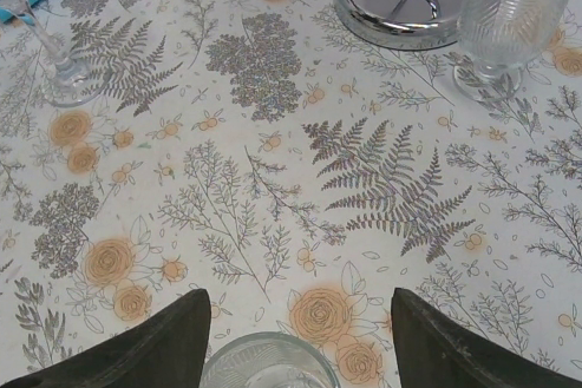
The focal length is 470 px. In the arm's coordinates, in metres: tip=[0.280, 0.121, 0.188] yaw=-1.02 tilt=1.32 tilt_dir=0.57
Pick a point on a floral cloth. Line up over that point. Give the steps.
Floral cloth: at (281, 164)
Where the gripper would land: (314, 344)
Gap right in the image ≈ -0.033 m
Gap up in the image ≈ 0.172 m
Image right, in the arm's axes = (cos(yaw), sin(yaw)) = (cos(-1.02), sin(-1.02)) = (0.523, -0.852)
Image up, in the arm's axes = (-sin(yaw), cos(yaw)) = (0.852, 0.523)
Move = gap right × image right + gap up × image up = -0.033 × (0.523, -0.852) + 0.172 × (0.852, 0.523) = (0.129, 0.118) m
New position = tip + move = (0.280, 0.121) + (0.129, 0.118) = (0.409, 0.239) m
Distance to move = √(0.129² + 0.118²) = 0.175 m
Lined up already (within 0.02 m)? 0.175 ≥ 0.02, so no
